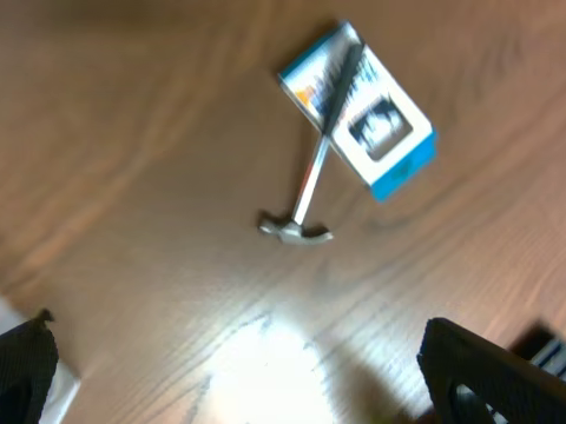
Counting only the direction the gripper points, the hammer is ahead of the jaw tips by 24.6 centimetres.
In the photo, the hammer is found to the right of the gripper.
